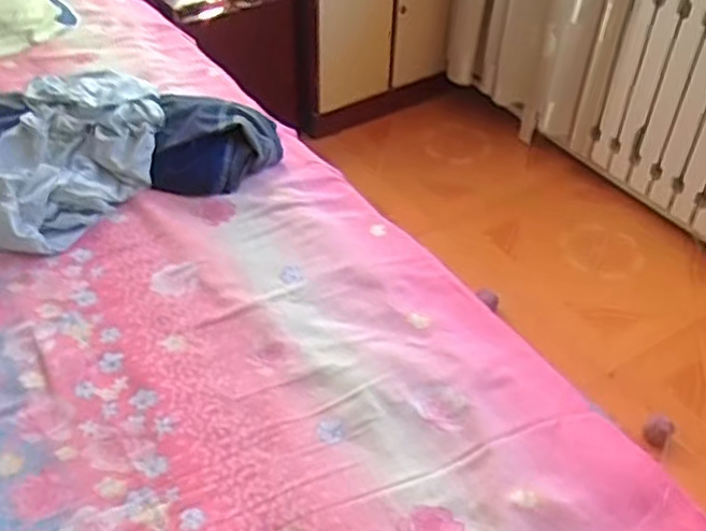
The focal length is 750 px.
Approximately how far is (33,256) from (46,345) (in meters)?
0.194

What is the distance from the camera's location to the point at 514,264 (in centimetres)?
186.2

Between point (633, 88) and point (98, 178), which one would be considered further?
point (633, 88)

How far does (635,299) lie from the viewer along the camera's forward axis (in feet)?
5.872

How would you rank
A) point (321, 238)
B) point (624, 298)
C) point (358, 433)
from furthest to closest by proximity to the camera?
point (624, 298), point (321, 238), point (358, 433)

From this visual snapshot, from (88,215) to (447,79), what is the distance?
1543 millimetres

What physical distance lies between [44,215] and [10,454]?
0.433m

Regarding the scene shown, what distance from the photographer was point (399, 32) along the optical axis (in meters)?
2.316

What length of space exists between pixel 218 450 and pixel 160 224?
0.462 m

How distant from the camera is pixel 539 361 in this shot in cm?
101.2

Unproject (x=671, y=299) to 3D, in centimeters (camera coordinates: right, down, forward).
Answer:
(74.7, 7.9, 177.8)

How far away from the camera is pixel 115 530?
808 mm

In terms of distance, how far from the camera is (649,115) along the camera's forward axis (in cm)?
188.8

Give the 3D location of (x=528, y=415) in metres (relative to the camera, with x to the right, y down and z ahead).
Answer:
(0.212, 0.181, 0.916)

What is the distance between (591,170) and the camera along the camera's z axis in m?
2.080

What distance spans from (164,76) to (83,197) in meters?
0.501

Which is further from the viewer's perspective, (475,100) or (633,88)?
(475,100)

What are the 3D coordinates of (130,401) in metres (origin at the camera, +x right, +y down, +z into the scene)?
(-0.277, 0.169, 0.938)

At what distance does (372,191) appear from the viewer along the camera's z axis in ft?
7.280

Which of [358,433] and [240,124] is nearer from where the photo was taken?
[358,433]

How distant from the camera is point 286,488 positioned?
842mm

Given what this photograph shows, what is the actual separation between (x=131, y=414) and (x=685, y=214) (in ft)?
4.705

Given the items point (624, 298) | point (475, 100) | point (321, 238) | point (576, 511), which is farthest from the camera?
point (475, 100)
